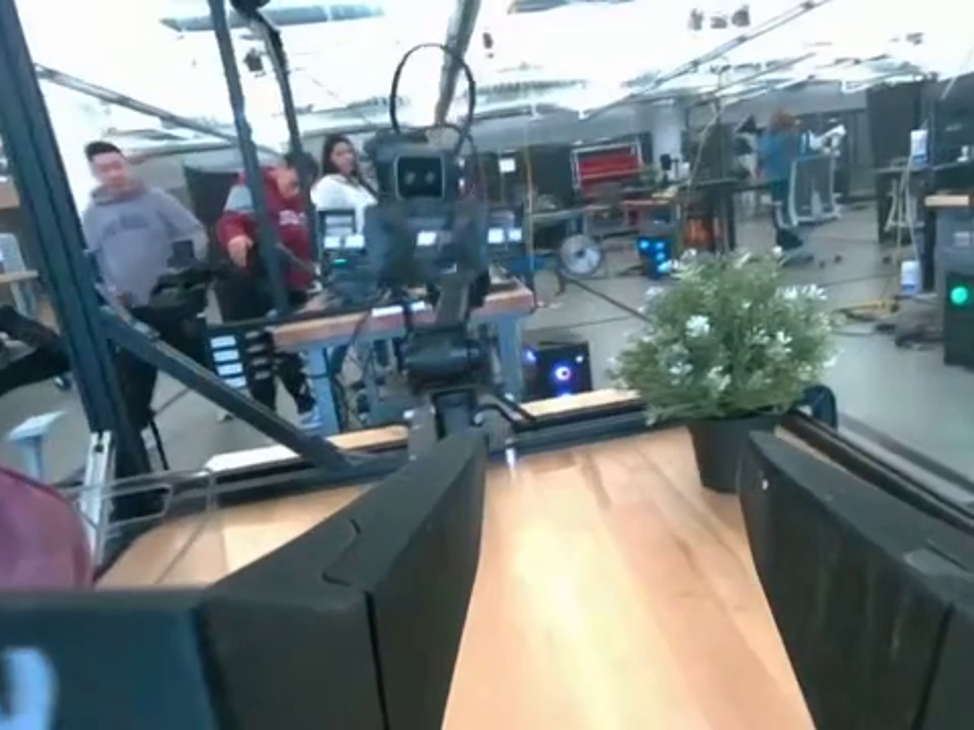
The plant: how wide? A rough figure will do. About 17 centimeters.
